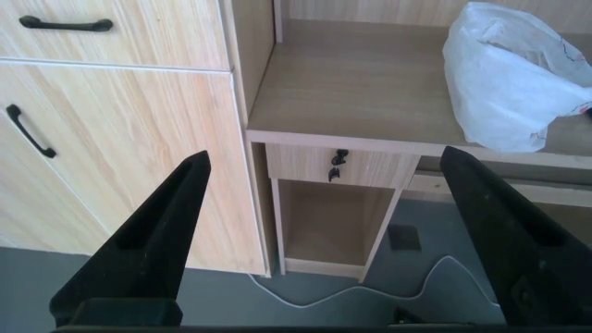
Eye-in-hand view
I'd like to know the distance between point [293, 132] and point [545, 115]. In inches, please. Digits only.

14.4

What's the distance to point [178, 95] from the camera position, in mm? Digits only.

448

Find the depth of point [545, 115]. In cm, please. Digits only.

42.4

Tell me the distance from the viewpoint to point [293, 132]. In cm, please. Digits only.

49.1

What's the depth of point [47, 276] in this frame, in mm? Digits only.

902

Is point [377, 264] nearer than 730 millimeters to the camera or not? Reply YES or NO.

NO

